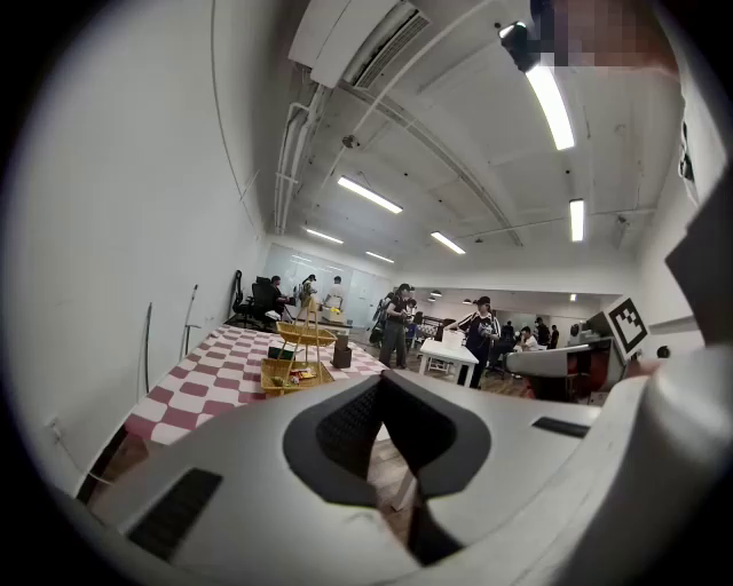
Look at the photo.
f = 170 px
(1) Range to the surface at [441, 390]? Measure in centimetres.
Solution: 7.7
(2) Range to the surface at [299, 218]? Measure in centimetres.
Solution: 505.0
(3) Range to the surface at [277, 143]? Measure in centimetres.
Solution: 218.7
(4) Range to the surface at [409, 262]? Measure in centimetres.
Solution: 594.2
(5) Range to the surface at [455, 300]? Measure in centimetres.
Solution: 506.3
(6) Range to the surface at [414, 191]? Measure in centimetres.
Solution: 330.9
